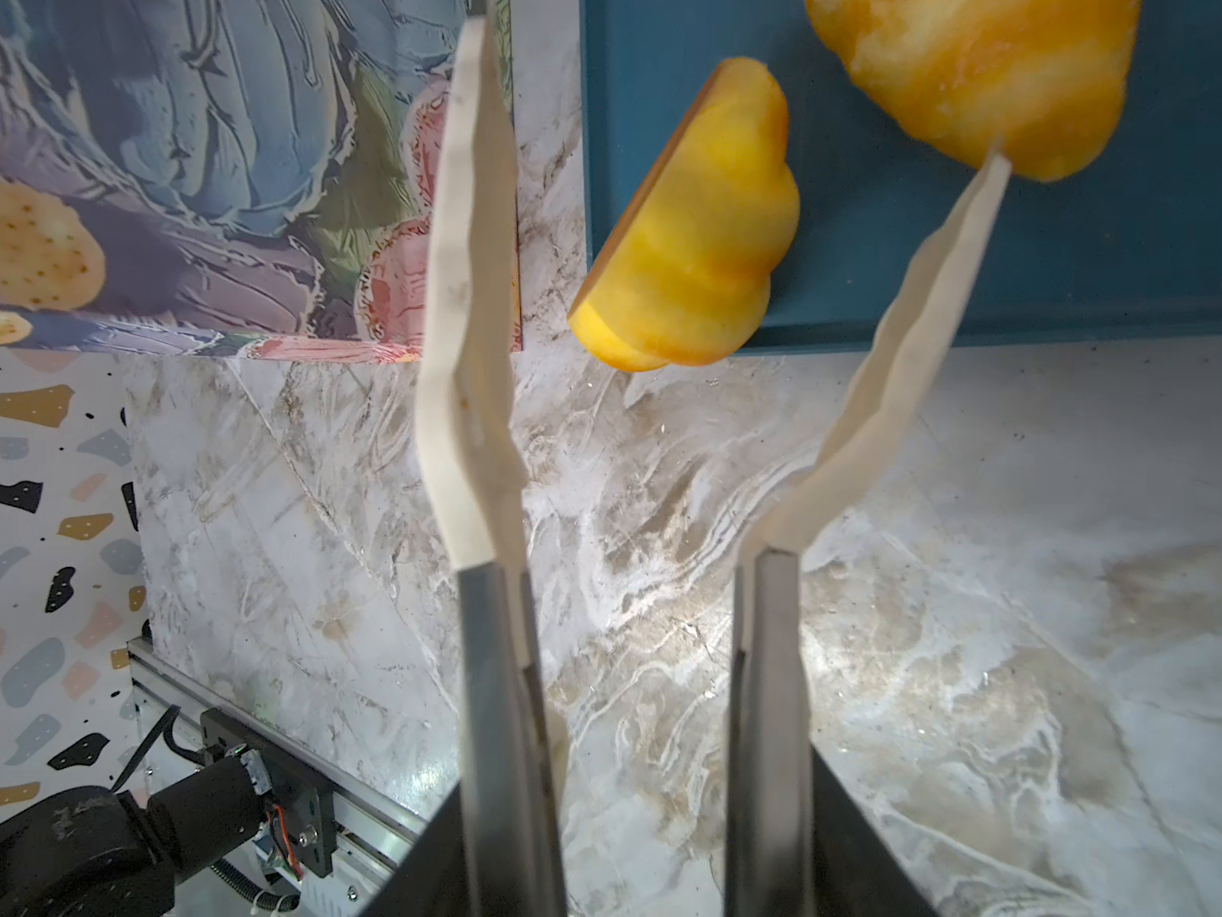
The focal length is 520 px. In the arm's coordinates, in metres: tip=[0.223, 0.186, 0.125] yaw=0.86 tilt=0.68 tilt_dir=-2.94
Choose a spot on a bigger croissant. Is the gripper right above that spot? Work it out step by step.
Bigger croissant: at (980, 71)
Spot straight below the gripper: (803, 582)
Offset right in the image ≈ 0.048 m
Offset up in the image ≈ 0.131 m
Image right, in the arm's axes = (cos(yaw), sin(yaw)) = (cos(0.86), sin(0.86)) = (0.652, 0.758)
Image up, in the arm's axes = (-sin(yaw), cos(yaw)) = (-0.758, 0.652)
Move = offset right * image right + offset up * image up = 0.048 * (0.652, 0.758) + 0.131 * (-0.758, 0.652) = (-0.068, 0.122) m
Target = tip + move = (0.223, 0.186) + (-0.068, 0.122) = (0.155, 0.308) m
Length of the move = sqrt((-0.068)^2 + 0.122^2) = 0.140 m
Lined up (within 0.02 m)? 0.140 >= 0.02, so no
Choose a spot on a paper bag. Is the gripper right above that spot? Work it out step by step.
Paper bag: at (163, 159)
Spot straight below the gripper: (803, 582)
Offset right in the image ≈ -0.130 m
Offset up in the image ≈ 0.120 m
Image right, in the arm's axes = (cos(yaw), sin(yaw)) = (cos(0.86), sin(0.86)) = (0.652, 0.758)
Image up, in the arm's axes = (-sin(yaw), cos(yaw)) = (-0.758, 0.652)
Move = offset right * image right + offset up * image up = -0.130 * (0.652, 0.758) + 0.120 * (-0.758, 0.652) = (-0.176, -0.020) m
Target = tip + move = (0.223, 0.186) + (-0.176, -0.020) = (0.047, 0.166) m
Length of the move = sqrt((-0.176)^2 + (-0.020)^2) = 0.177 m
Lined up (within 0.02 m)? 0.177 >= 0.02, so no
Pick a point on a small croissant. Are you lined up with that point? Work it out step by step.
Small croissant: at (687, 238)
Spot straight below the gripper: (803, 582)
Offset right in the image ≈ -0.012 m
Offset up in the image ≈ 0.098 m
Image right, in the arm's axes = (cos(yaw), sin(yaw)) = (cos(0.86), sin(0.86)) = (0.652, 0.758)
Image up, in the arm's axes = (-sin(yaw), cos(yaw)) = (-0.758, 0.652)
Move = offset right * image right + offset up * image up = -0.012 * (0.652, 0.758) + 0.098 * (-0.758, 0.652) = (-0.082, 0.055) m
Target = tip + move = (0.223, 0.186) + (-0.082, 0.055) = (0.141, 0.241) m
Length of the move = sqrt((-0.082)^2 + 0.055^2) = 0.099 m
Lined up (within 0.02 m)? 0.099 >= 0.02, so no
